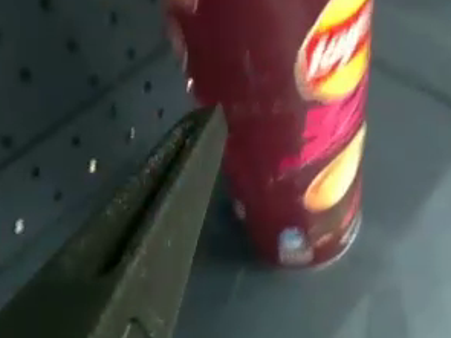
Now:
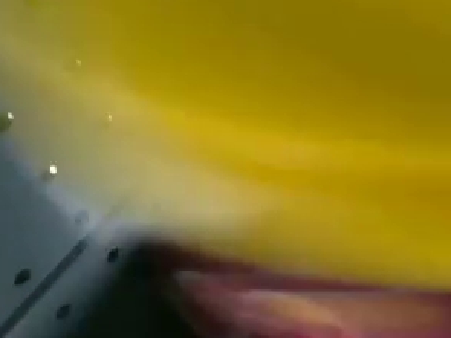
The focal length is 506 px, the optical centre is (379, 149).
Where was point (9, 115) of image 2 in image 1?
out of view
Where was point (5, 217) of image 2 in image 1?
[91, 39]
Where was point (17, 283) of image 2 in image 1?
[92, 84]
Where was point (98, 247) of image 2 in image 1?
[142, 78]
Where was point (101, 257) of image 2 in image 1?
[143, 86]
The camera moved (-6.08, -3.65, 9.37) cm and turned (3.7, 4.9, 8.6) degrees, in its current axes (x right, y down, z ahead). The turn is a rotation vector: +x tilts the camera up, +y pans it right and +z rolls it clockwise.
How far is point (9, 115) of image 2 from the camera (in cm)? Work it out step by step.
Same point in image 1: out of view, so can't triangulate
Depth ≈ 14.6 cm
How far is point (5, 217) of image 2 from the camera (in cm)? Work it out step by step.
Same point in image 1: (91, 39)
Lens distortion: small
Corrected for the turn = (91, 39) rotated by (-3.7, -4.9, -8.6) degrees = (22, 117)
Parallax in y = 117 − 217 = -100 px
Pixels from centre = 117 − 149 = -32 px
Depth = (focal length × move down − pixels from centre × move ahead) / parallax = (506 × (-3.65) − (-32) × 9.37) / (-100) = (-1846.9 − (-299.84)) / (-100) = -1547.06 / (-100) = 15.5 cm
